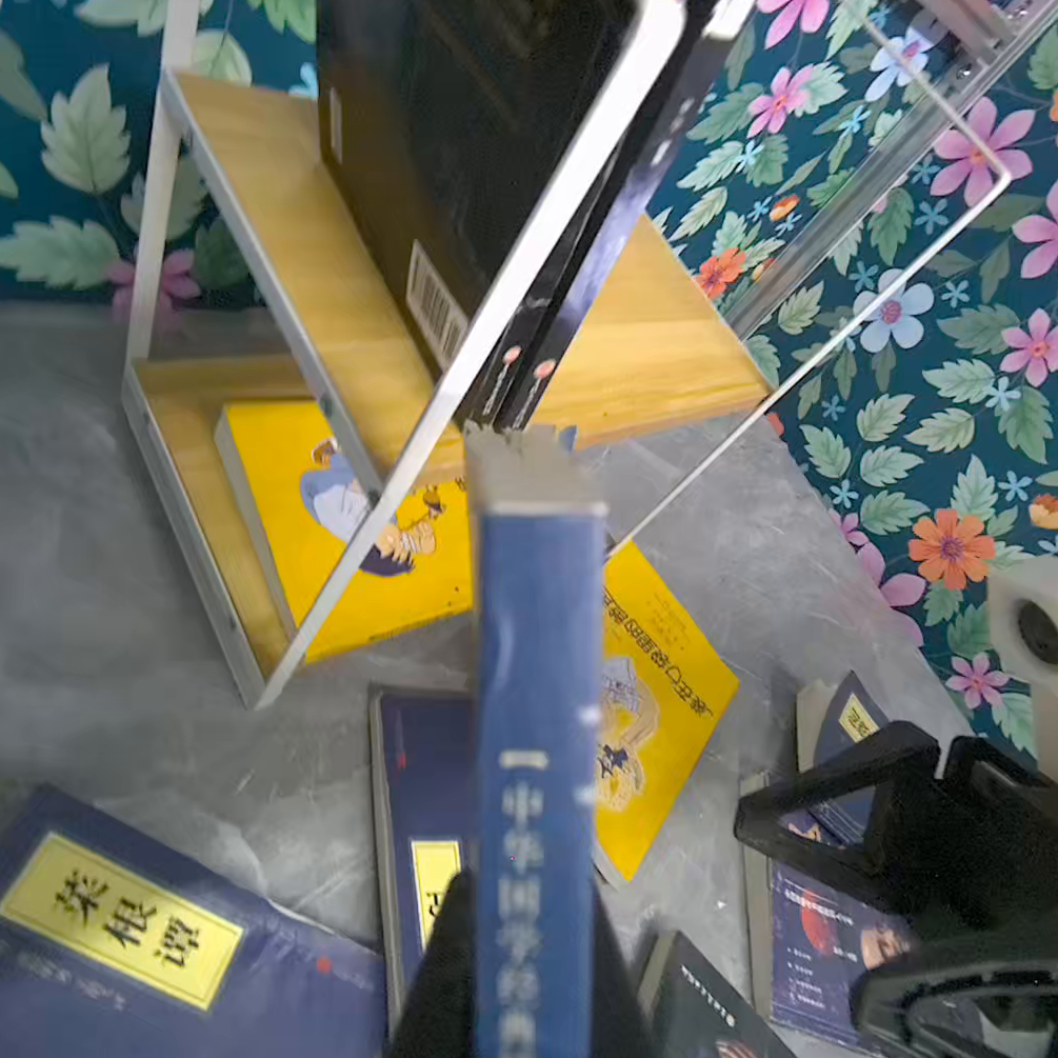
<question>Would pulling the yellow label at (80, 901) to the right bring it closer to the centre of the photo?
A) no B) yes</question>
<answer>B) yes</answer>
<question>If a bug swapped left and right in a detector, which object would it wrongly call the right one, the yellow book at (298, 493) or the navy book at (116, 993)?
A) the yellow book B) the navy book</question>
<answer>B) the navy book</answer>
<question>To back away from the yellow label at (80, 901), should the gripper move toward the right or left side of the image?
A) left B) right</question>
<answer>B) right</answer>
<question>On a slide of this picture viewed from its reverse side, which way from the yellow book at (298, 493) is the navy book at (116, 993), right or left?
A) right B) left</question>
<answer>A) right</answer>
